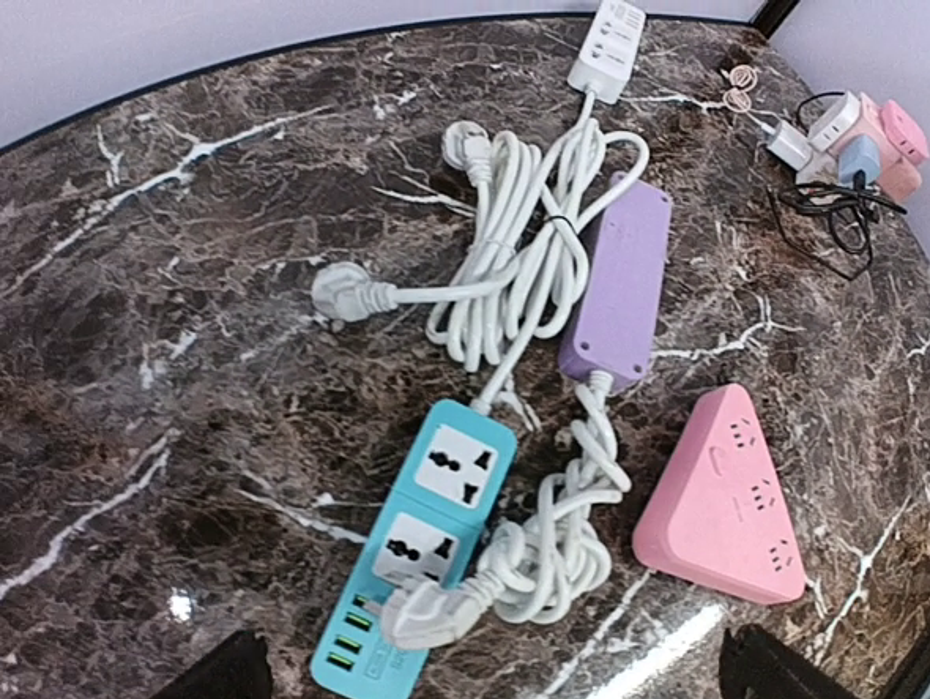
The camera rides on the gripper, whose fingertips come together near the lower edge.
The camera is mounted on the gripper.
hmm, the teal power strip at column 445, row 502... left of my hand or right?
Relative to the gripper, the teal power strip at column 445, row 502 is on the left.
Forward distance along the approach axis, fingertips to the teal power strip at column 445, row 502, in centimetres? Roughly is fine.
The teal power strip at column 445, row 502 lies ahead of the gripper tips, along the gripper axis, by 15 cm.
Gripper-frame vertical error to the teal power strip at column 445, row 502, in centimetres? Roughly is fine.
In the gripper frame, the vertical correction needed to align with the teal power strip at column 445, row 502 is 7 cm down.
